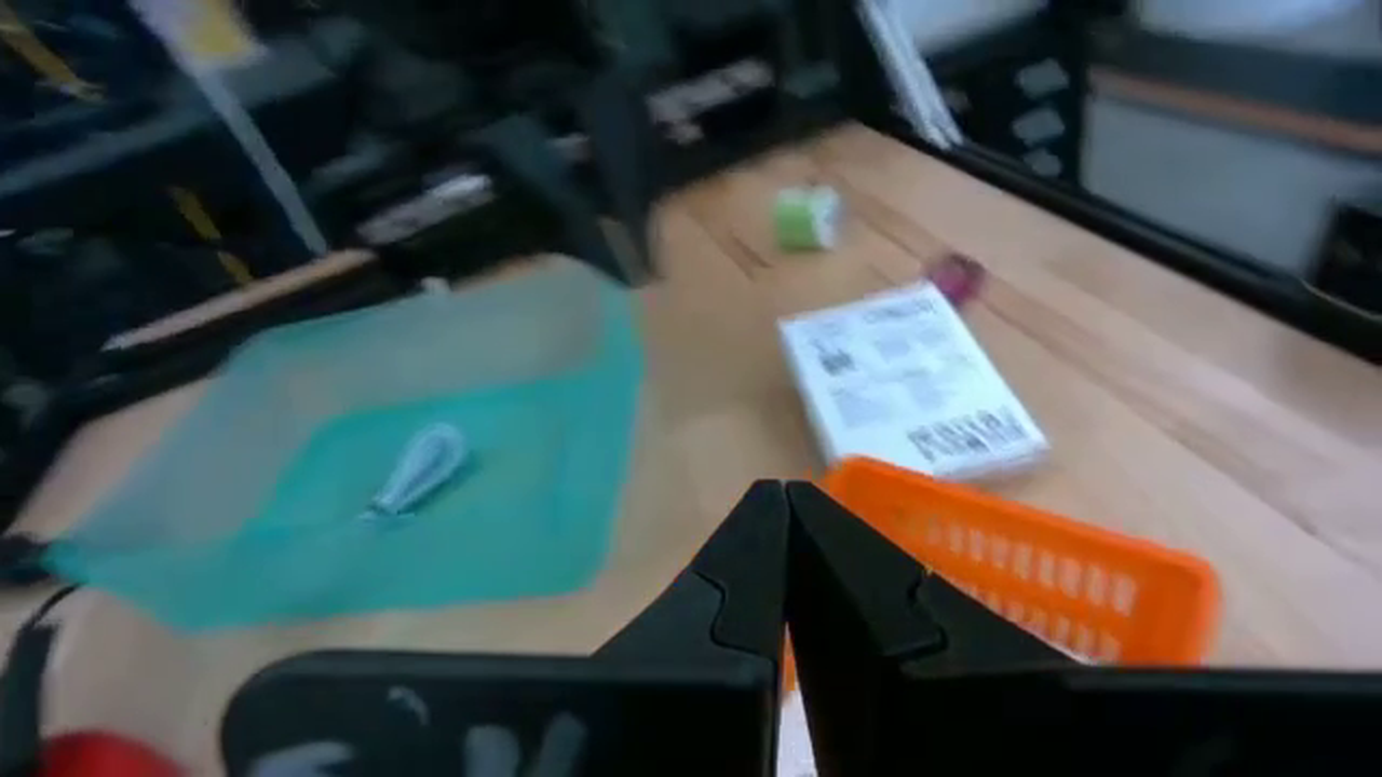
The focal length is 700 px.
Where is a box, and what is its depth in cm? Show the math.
Location: (914, 406)
Edges: (810, 419), (993, 369)
Span in pixels = sqrt((993 - 810)**2 + (419 - 369)**2) = 190 px
True span ~ 8.6 cm
Depth = focal length * true span / span in pixels = 700 * 8.6 / 190 = 31.7 cm
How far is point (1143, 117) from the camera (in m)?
2.304
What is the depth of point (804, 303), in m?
0.434
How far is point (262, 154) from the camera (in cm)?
79.6
